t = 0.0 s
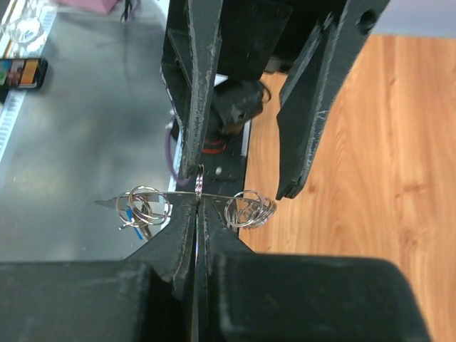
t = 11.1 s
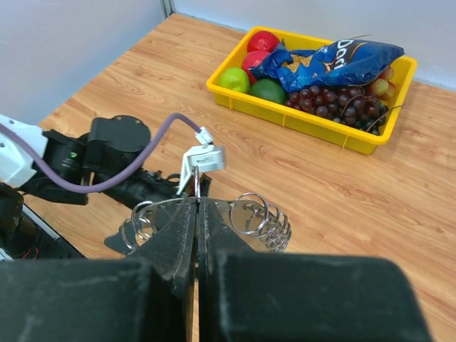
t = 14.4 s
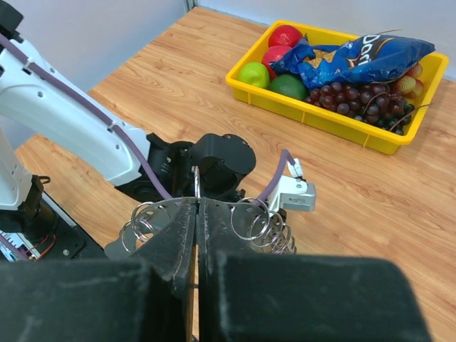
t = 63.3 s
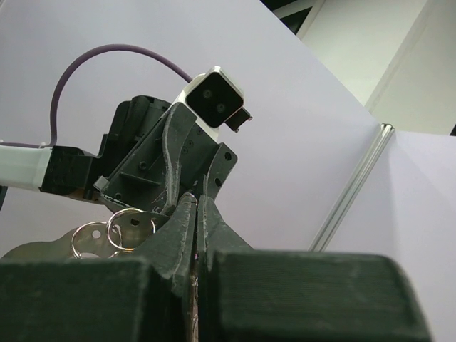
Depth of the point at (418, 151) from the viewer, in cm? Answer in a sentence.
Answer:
The range from the camera to the point at (418, 151) is 92.0 cm.
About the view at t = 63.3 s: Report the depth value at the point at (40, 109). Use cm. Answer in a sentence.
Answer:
The distance from the camera to the point at (40, 109) is 57.2 cm.
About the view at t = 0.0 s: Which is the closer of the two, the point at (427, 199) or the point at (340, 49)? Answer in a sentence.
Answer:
Between the point at (340, 49) and the point at (427, 199), the nearer to the camera turns out to be the point at (340, 49).
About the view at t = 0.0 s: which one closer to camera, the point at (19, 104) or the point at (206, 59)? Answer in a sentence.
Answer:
Out of the point at (19, 104) and the point at (206, 59), closest to the camera is the point at (206, 59).
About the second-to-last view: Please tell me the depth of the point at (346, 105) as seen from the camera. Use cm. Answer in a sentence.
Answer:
Seen from the camera, the point at (346, 105) lies at a depth of 57.1 cm.
